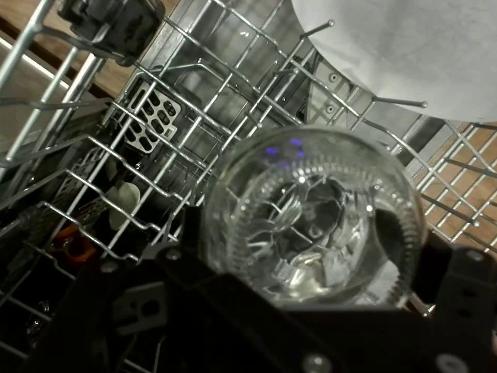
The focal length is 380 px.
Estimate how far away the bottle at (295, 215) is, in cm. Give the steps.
Physical size ≈ 7.8 cm
Endpoints: (202, 212), (424, 220)
Size in pixels = √((424 − 202)² + (220 − 212)²) = 222 px
Depth = focal length × physical size ÷ size in pixels = 380 × 7.8 ÷ 222 = 13.4 cm
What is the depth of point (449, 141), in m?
0.38
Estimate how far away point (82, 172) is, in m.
0.53
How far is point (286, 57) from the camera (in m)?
0.35
